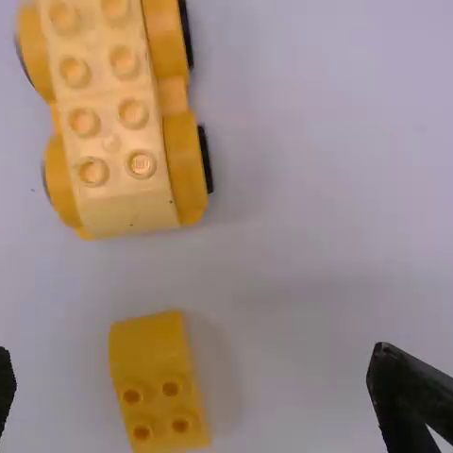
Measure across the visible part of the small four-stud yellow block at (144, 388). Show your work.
Real span: about 3.2 cm
Edges: (117, 395), (193, 376)
Span in pixels = sqrt((193 - 117)^2 + (395 - 376)^2) = 78 px
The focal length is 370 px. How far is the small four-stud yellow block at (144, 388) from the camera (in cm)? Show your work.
Distance = focal length * real span / span in pixels = 370 * 3.2 / 78 = 15.2 cm
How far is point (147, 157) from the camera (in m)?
0.12
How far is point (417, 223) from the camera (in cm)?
16.1
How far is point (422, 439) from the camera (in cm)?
7.9
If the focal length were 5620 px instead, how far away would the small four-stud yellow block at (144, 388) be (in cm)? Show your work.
Distance = focal length * real span / span in pixels = 5620 * 3.2 / 78 = 230.6 cm
